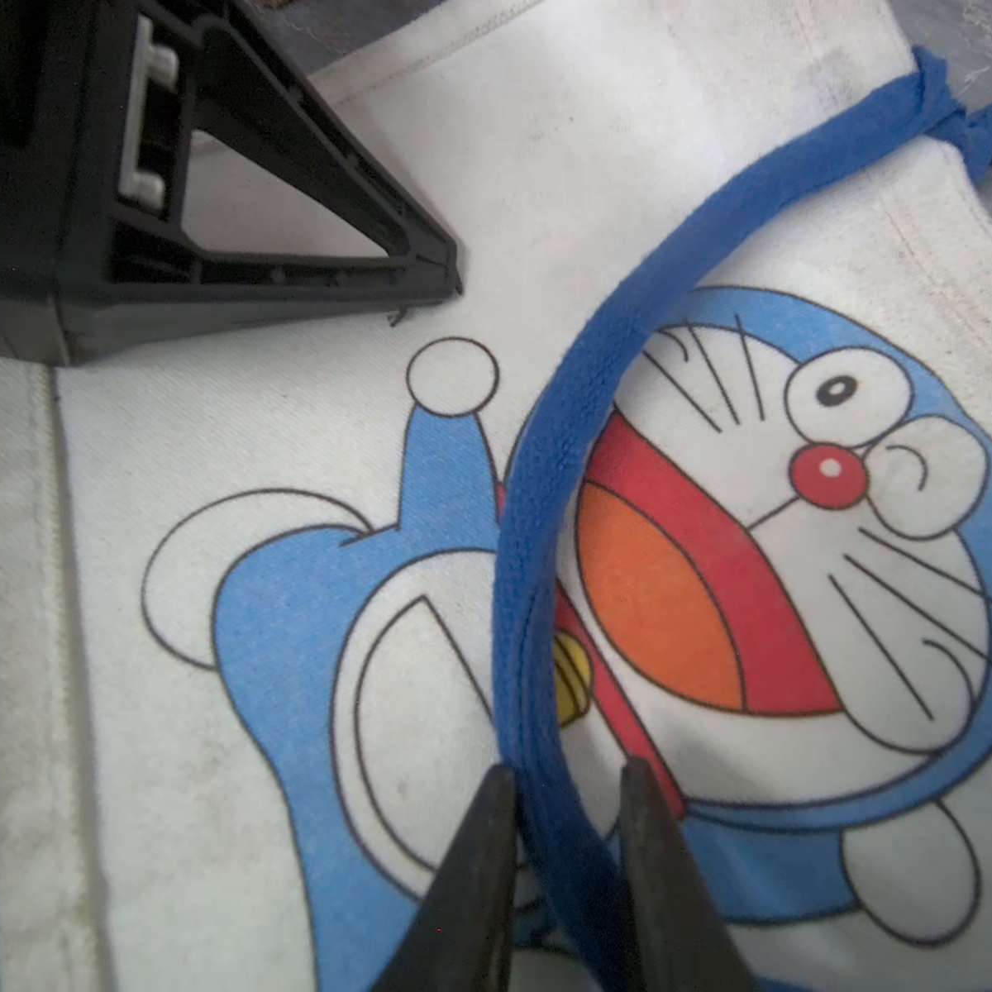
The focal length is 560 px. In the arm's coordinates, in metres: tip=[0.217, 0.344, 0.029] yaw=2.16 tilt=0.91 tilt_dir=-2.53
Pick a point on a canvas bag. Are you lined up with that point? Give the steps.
Canvas bag: at (259, 445)
Where the gripper would land if lowered straight down: (564, 800)
Error right in the image ≈ -0.073 m
Error up in the image ≈ 0.068 m
Image right, in the arm's axes = (cos(yaw), sin(yaw)) = (cos(2.16), sin(2.16)) = (-0.556, 0.831)
Image up, in the arm's axes = (-sin(yaw), cos(yaw)) = (-0.831, -0.556)
Move = error right × image right + error up × image up = -0.073 × (-0.556, 0.831) + 0.068 × (-0.831, -0.556) = (-0.016, -0.098) m
New position = tip + move = (0.217, 0.344) + (-0.016, -0.098) = (0.201, 0.246) m
Distance to move = √((-0.016)² + (-0.098)²) = 0.099 m
Lined up (within 0.02 m)? 0.099 ≥ 0.02, so no
